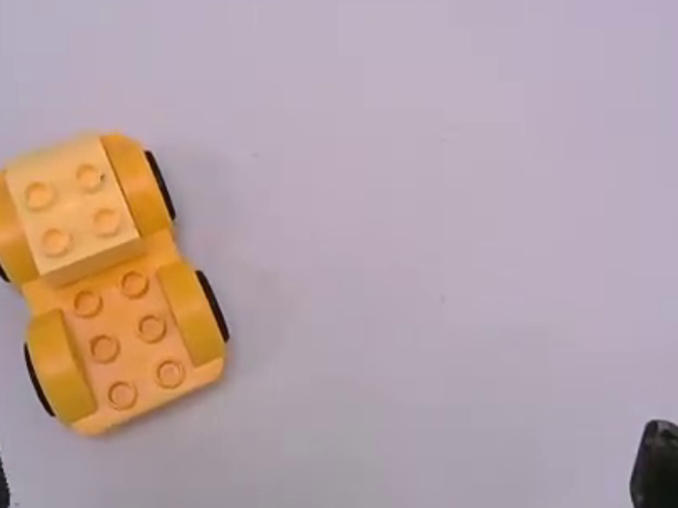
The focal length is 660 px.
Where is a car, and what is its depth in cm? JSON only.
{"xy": [127, 333], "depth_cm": 21.0}
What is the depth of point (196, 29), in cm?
27.3
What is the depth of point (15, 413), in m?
0.216
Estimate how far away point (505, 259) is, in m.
0.258
